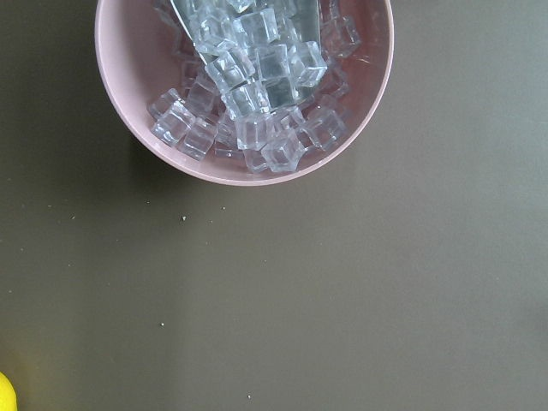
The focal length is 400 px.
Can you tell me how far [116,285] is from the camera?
36.4 centimetres

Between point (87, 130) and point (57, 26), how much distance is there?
96mm

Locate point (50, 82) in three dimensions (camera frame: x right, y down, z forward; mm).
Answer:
(-201, -109, 355)

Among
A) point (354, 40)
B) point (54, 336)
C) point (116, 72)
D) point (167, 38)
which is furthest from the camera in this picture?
point (54, 336)

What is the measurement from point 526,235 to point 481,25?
205mm

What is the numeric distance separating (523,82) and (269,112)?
0.26 m

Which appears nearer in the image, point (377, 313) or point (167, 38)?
point (167, 38)

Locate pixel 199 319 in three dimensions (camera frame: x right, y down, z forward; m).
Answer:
(-0.070, 0.108, 0.368)

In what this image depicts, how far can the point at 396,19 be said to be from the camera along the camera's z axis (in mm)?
369

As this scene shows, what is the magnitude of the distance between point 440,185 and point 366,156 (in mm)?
76

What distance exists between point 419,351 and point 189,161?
0.917 feet

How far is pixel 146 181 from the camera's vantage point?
36.2cm

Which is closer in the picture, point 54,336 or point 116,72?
point 116,72

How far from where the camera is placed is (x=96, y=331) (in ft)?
1.19

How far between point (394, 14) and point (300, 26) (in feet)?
0.45

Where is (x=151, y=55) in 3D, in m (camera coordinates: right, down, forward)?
(-0.099, -0.121, 0.320)

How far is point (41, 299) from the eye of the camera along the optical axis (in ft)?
1.18

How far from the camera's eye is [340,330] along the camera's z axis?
37.5 centimetres

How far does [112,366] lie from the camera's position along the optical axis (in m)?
0.36

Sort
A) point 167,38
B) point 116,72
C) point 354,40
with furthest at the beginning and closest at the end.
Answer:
1. point 167,38
2. point 354,40
3. point 116,72

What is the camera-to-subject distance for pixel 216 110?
309mm

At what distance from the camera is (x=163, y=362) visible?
36.8cm
